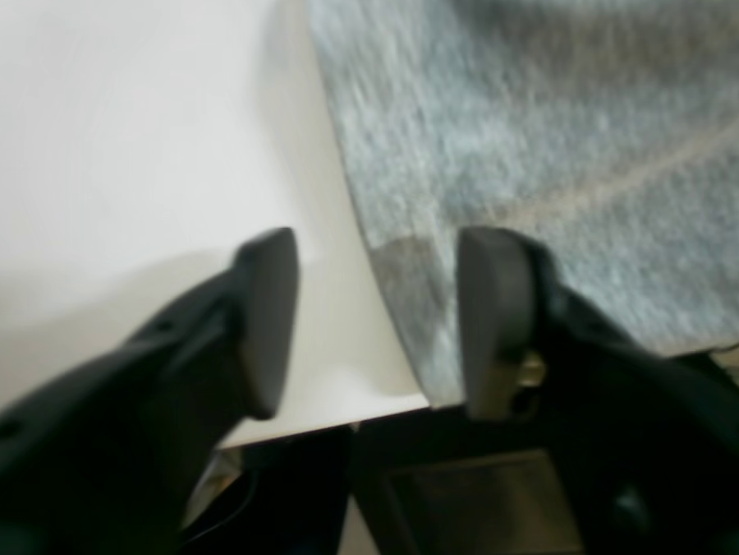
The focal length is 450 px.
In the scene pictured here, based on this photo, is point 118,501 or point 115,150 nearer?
point 118,501

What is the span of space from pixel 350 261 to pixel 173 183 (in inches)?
2.70

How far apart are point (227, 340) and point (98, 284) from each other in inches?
5.29

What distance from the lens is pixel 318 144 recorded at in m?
0.14

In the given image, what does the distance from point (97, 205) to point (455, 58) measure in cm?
14.0

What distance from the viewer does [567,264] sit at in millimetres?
137

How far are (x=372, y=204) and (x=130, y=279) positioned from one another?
0.11 metres

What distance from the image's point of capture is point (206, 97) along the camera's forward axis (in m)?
0.15

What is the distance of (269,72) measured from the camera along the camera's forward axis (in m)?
0.14

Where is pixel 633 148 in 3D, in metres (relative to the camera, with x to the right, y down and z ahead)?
(0.074, -0.036, 0.122)

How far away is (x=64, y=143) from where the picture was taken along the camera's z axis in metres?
0.17

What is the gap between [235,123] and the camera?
0.15 metres

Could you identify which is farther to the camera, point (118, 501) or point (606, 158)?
point (606, 158)

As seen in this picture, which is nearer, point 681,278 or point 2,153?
point 681,278

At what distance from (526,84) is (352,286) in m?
0.08

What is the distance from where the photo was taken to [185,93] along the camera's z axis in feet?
0.48

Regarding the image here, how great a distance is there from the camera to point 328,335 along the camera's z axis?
16.7cm

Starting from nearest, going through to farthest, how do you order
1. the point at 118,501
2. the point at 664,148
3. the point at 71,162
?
the point at 118,501, the point at 664,148, the point at 71,162

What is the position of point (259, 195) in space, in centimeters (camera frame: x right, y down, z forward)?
(-3.7, -2.8, 15.4)

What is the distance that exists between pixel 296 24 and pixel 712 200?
12.9 centimetres

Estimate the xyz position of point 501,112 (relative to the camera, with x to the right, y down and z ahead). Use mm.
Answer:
(38, -47, 127)

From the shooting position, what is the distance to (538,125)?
4.94 inches

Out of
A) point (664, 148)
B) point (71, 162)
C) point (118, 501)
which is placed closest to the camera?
point (118, 501)
